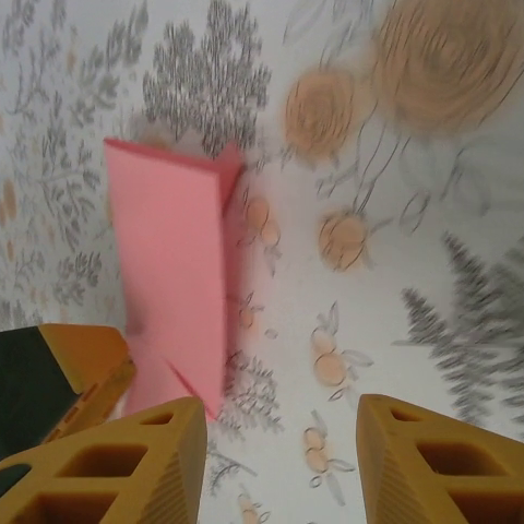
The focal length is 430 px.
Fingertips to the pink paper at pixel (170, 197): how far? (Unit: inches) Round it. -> 4 inches
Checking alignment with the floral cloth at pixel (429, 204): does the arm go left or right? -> Right
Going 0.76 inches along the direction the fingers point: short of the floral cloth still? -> Yes
